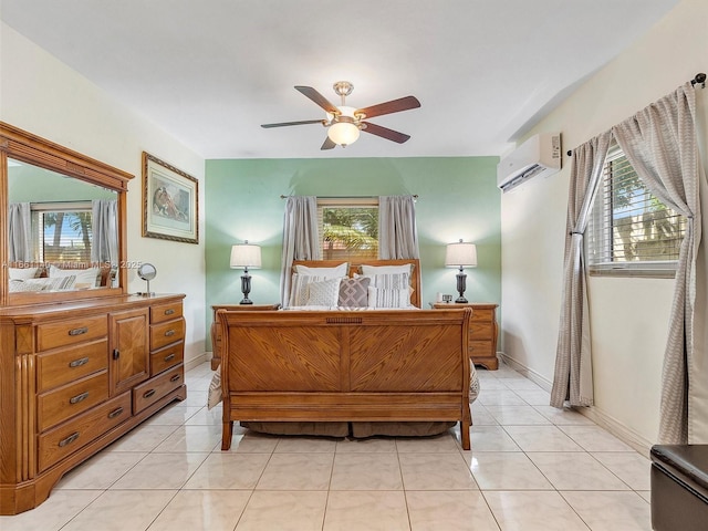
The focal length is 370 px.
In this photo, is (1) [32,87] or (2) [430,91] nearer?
(1) [32,87]

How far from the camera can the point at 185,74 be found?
9.14ft

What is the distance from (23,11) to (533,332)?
4.70 metres

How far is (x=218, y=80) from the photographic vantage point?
2865 mm

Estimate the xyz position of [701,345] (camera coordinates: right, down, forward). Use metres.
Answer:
(1.74, 0.40, 1.87)

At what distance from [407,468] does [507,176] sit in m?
3.20

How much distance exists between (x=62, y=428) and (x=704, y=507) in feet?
9.55

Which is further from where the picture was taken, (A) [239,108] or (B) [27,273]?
(A) [239,108]

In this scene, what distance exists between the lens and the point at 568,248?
3.03 meters

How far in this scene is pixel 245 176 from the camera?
4.92 meters

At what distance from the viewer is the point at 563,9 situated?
210cm

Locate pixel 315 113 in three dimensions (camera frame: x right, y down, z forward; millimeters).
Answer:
(-353, -1407, 3445)

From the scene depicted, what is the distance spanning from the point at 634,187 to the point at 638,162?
31 cm

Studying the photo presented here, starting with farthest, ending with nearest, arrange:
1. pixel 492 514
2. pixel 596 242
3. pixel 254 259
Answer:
pixel 254 259 → pixel 596 242 → pixel 492 514

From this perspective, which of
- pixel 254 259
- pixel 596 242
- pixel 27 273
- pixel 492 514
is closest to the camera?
pixel 492 514

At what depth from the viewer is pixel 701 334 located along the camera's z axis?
1.87 m

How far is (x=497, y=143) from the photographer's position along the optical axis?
436cm

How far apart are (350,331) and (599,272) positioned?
6.41 ft

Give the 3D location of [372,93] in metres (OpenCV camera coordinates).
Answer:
(0.15, -1.42, 3.07)

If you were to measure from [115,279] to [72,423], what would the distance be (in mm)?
1328

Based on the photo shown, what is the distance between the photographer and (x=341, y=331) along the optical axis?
96.1 inches

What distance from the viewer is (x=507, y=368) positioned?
14.5 ft

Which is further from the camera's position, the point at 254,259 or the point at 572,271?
the point at 254,259
